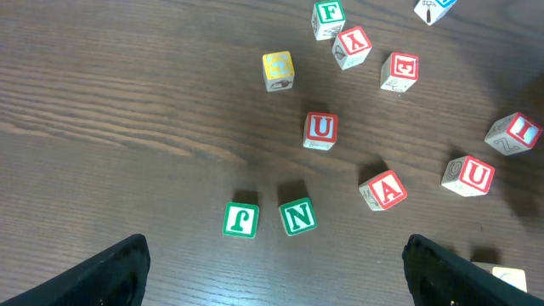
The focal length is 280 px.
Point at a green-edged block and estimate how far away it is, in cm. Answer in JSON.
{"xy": [299, 220], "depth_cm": 25.6}
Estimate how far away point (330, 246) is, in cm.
28.1
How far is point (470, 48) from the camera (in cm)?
34.0
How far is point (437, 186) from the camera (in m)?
0.298
